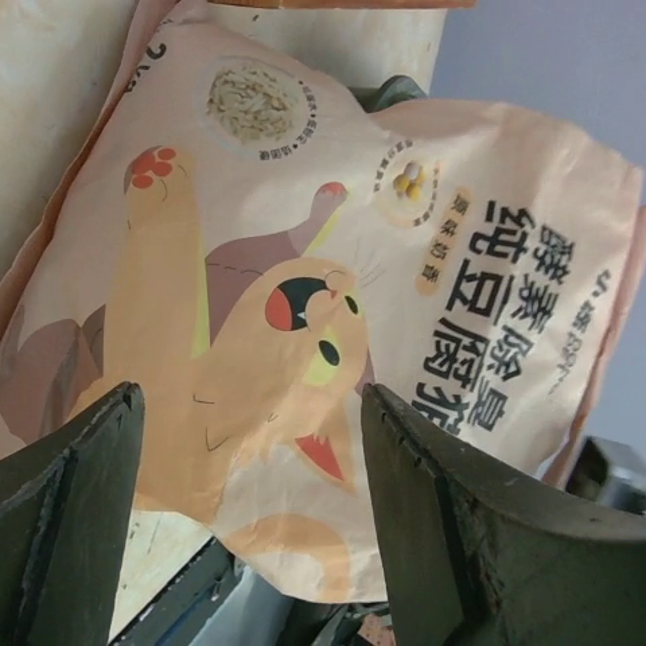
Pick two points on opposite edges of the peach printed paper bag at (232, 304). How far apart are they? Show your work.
True size ≈ 27.9 cm
Endpoints: (31, 237), (580, 420)
Size in pixels = √((580 − 31)² + (420 − 237)²) = 579 px
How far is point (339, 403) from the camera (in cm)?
23.6
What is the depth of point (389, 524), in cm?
11.8
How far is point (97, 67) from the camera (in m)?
0.254
